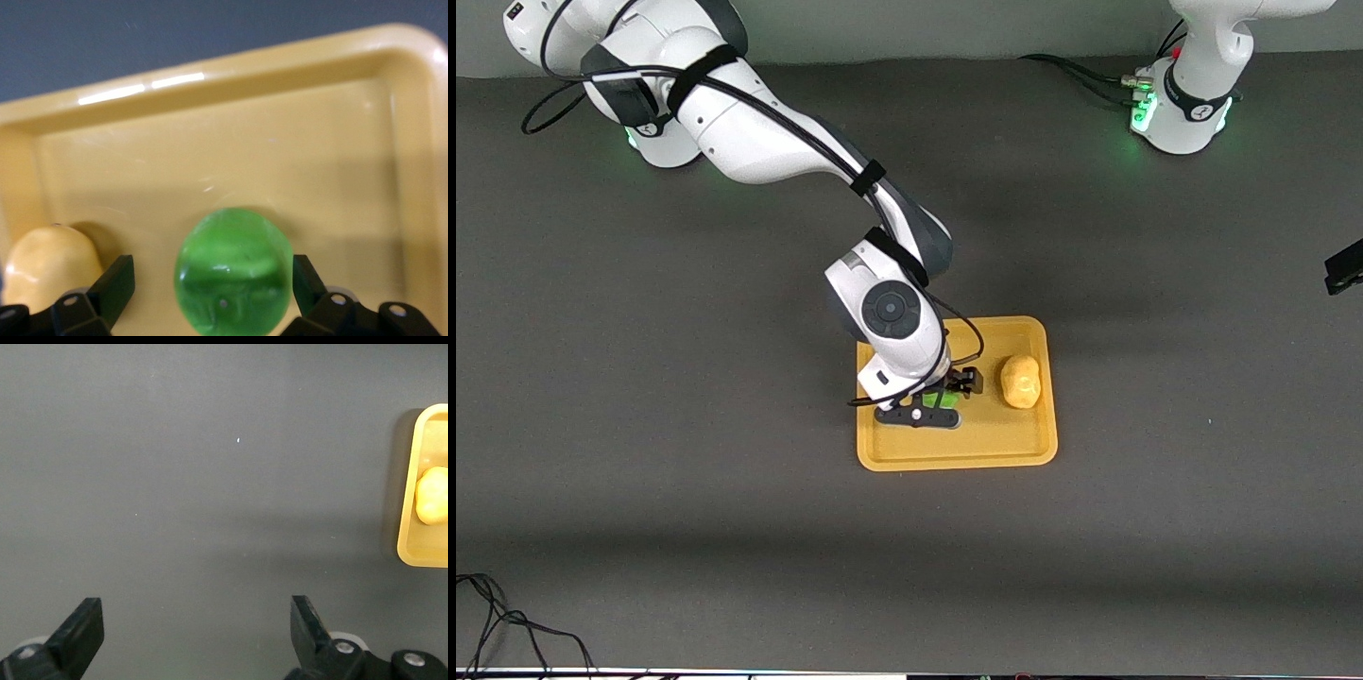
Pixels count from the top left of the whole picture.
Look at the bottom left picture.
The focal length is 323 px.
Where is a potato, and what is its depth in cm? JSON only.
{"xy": [439, 496], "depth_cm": 48.2}
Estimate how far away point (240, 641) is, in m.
0.608
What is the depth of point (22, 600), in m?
0.610
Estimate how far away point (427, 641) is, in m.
0.593
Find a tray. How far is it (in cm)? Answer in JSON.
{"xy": [412, 543], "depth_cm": 55.3}
